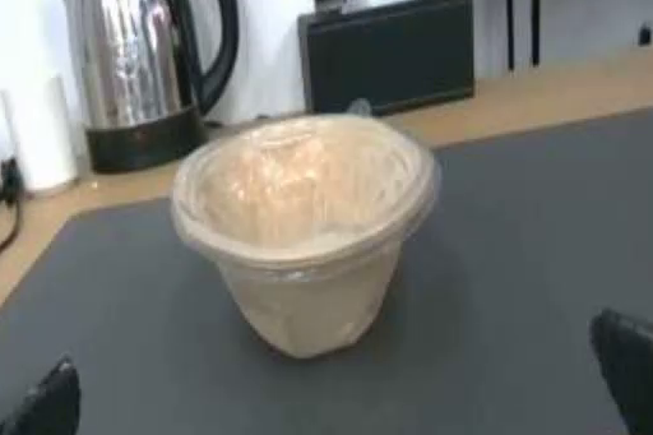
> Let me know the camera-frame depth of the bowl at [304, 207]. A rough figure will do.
~16 inches
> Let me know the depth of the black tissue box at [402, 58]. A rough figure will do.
~28 inches
